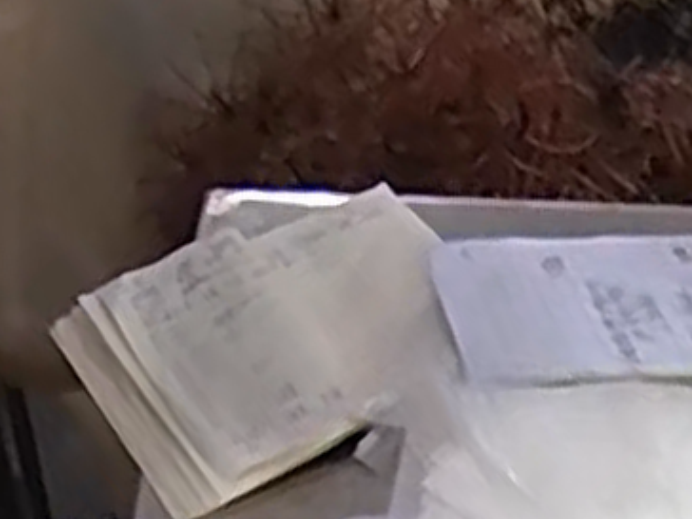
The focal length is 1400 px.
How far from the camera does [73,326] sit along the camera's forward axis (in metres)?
0.80

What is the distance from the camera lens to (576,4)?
151.9cm

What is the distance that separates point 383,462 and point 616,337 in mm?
146

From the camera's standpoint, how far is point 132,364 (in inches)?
30.52

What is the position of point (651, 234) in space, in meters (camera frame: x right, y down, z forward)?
(0.187, -0.015, 0.859)

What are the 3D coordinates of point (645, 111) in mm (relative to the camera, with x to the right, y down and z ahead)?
(283, -140, 1334)

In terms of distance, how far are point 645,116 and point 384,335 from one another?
650mm

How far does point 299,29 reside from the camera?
1.53m

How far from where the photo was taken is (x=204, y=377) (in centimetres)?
75.9

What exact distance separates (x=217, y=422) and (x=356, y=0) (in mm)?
866

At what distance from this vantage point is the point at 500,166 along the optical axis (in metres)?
1.31

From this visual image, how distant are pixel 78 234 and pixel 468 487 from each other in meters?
0.80

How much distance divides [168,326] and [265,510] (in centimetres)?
13.8

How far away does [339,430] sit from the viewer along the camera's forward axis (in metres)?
0.73

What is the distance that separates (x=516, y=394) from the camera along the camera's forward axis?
0.68 meters

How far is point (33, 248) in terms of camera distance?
1.19 metres

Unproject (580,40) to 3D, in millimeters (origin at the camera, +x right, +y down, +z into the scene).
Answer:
(228, -212, 1372)

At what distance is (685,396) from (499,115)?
2.034 ft
